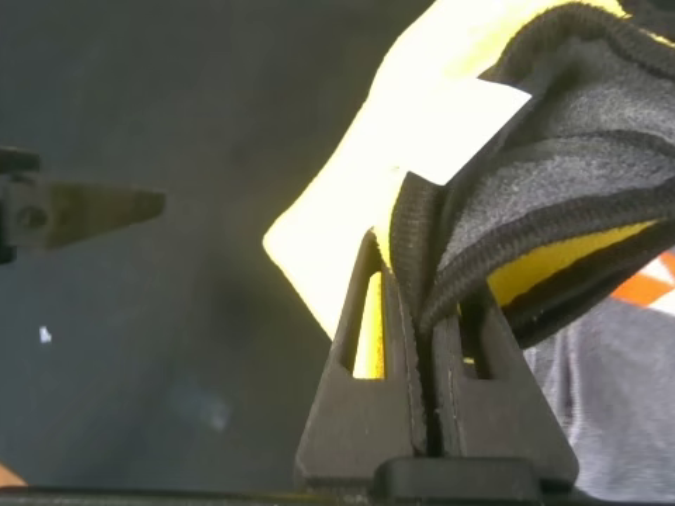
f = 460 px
what depth is point (280, 26) at
[1] 185 mm
[2] 380 mm
[3] 44 mm
[4] 90 mm
=> 2
depth from camera for point (206, 277)
[1] 270 mm
[2] 812 mm
[3] 390 mm
[4] 563 mm
=> 3
From the camera, how far is point (83, 356)?
[1] 263 mm
[2] 433 mm
=> 2
camera to point (279, 27) distance pls
[1] 182 mm
[2] 381 mm
=> 2
How do point (52, 472) and point (294, 450) compare, which is closer to the camera?
[1] point (52, 472)
[2] point (294, 450)
=> 2
